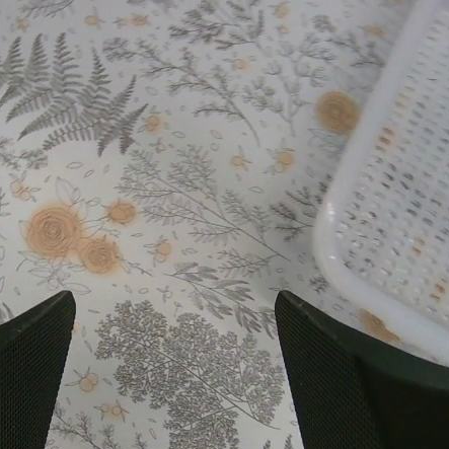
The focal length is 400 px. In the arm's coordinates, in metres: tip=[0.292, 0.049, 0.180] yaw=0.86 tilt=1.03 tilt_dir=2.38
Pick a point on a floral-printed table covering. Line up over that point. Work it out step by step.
Floral-printed table covering: at (133, 154)
Spot straight below the gripper: (158, 305)
Error right in the picture ~ -0.022 m
Error up in the picture ~ 0.124 m
Picture right, in the arm's axes = (cos(yaw), sin(yaw)) = (cos(0.86), sin(0.86)) = (0.652, 0.758)
Picture up, in the arm's axes = (-sin(yaw), cos(yaw)) = (-0.758, 0.652)
Move = error right * picture right + error up * picture up = -0.022 * (0.652, 0.758) + 0.124 * (-0.758, 0.652) = (-0.108, 0.064) m
New position = tip + move = (0.292, 0.049) + (-0.108, 0.064) = (0.184, 0.113) m
Distance to move = sqrt((-0.108)**2 + 0.064**2) = 0.126 m
Lined up before the move (within 0.02 m)? 0.126 >= 0.02, so no
